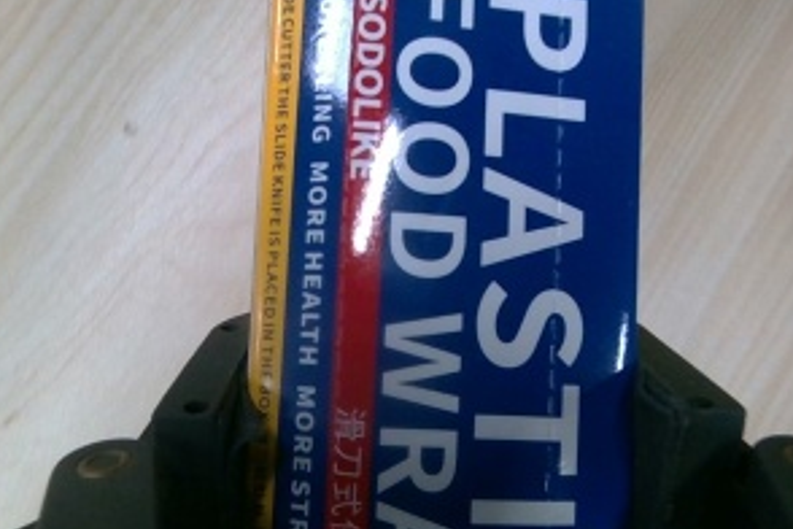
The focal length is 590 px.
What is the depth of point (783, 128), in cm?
18.8
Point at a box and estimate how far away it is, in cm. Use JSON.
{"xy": [441, 346], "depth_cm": 7.7}
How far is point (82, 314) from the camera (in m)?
0.148
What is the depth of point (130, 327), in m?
0.151
